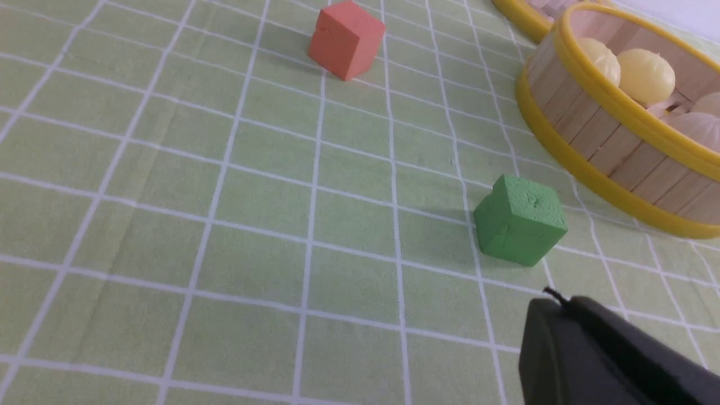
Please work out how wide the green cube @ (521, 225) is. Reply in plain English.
Side to side, the width of the green cube @ (521, 225) is about 0.051 m.

